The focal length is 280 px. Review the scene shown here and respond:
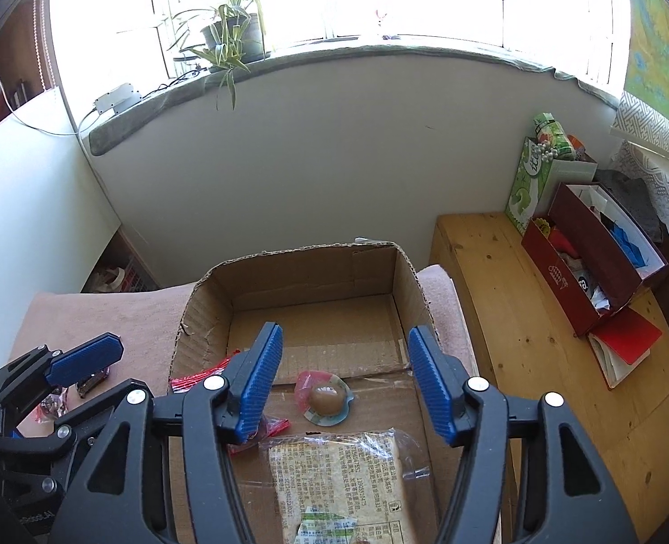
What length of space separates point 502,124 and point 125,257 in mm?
1178

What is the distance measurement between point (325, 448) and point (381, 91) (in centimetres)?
56.9

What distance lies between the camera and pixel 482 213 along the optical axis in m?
0.687

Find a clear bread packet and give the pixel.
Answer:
(342,479)

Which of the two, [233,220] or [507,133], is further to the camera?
[233,220]

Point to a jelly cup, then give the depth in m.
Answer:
[326, 399], 0.180 m

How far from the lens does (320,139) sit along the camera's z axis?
0.537 meters

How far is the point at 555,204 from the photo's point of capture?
1.593ft

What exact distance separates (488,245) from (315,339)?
1.837 ft

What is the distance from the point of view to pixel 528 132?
0.485 m

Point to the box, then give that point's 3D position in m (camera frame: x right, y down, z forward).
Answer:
[298,255], at (-0.028, -0.013, 0.216)

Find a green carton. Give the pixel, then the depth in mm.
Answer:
(534, 174), 498 mm

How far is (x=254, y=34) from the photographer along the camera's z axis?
0.350m

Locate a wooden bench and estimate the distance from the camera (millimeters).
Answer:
(521, 335), 444 millimeters

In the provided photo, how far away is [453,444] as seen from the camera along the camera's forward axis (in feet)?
0.205

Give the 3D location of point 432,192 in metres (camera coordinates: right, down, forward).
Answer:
(0.244, -0.197, 0.640)

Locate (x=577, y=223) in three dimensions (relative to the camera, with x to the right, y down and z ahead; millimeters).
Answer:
(531, -99, 422)

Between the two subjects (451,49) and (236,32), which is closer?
(236,32)

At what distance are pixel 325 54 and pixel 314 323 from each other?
0.479 m

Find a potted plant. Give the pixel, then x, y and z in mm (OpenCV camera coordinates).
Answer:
(234,35), at (-158, -358, 284)

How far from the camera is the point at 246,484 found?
0.488ft

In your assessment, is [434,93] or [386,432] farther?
[434,93]

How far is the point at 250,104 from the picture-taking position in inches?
18.39
